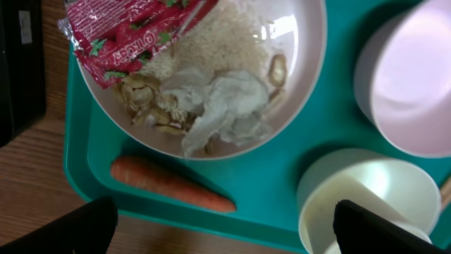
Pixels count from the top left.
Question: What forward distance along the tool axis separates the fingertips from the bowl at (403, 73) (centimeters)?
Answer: Still 12.3 cm.

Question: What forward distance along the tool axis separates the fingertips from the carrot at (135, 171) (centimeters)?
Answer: Still 9.2 cm.

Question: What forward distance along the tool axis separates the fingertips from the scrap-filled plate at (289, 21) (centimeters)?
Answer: Still 12.4 cm.

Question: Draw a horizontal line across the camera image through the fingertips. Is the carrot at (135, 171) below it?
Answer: No.

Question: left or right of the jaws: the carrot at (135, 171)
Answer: The carrot at (135, 171)? left.

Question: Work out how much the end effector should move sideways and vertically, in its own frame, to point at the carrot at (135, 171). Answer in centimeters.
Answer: Shift 7.9 cm left and 5.0 cm down.

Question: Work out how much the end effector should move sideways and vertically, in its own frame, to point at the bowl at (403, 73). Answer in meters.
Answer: Move 0.151 m right and 0.029 m up.

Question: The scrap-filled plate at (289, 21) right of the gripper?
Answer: Yes.

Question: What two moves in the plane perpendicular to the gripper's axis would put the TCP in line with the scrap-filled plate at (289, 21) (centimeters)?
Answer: It's 4.9 cm right and 6.8 cm up.

